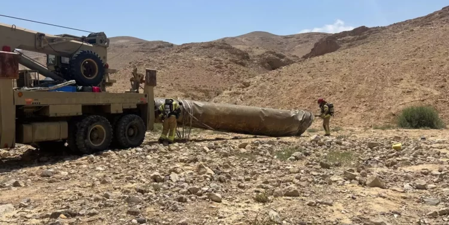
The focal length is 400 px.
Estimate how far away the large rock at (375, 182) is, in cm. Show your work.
Endpoints: (365, 183), (385, 185)
Real size ≈ 31.5 cm
Size in the image = √((385 − 365)² + (185 − 183)²) = 20 px
Distance from the camera = focal length × real size / size in the image = 400 × 31.5 / 20 = 630.0 cm
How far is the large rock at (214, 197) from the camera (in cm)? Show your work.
Endpoints: (207, 195), (222, 198)
Real size ≈ 20.7 cm
Size in the image = √((222 − 207)² + (198 − 195)²) = 15 px
Distance from the camera = focal length × real size / size in the image = 400 × 20.7 / 15 = 552.0 cm
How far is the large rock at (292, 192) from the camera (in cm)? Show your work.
Endpoints: (283, 193), (300, 193)
Real size ≈ 24.0 cm
Size in the image = 300 − 283 = 17 px
Distance from the camera = focal length × real size / size in the image = 400 × 24.0 / 17 = 564.7 cm
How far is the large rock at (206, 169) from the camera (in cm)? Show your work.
Endpoints: (198, 163), (213, 175)
Real size ≈ 32.1 cm
Size in the image = √((213 − 198)² + (175 − 163)²) = 19 px
Distance from the camera = focal length × real size / size in the image = 400 × 32.1 / 19 = 675.8 cm
